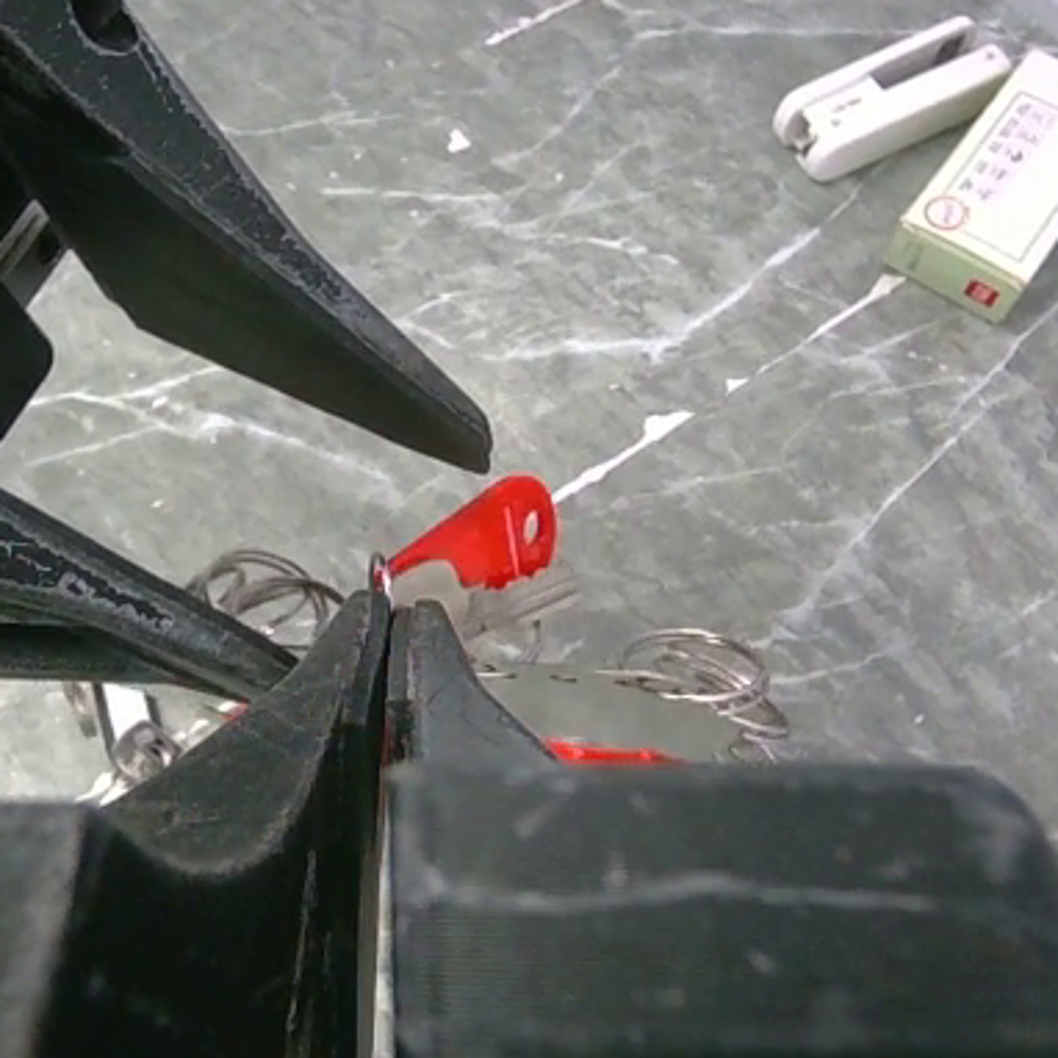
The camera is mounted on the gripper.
Along its longest axis, the white stapler measures 101 mm.
Edge to edge, the white stapler spans 44 mm.
From the look of it, the white stapler is 482 mm from the camera.
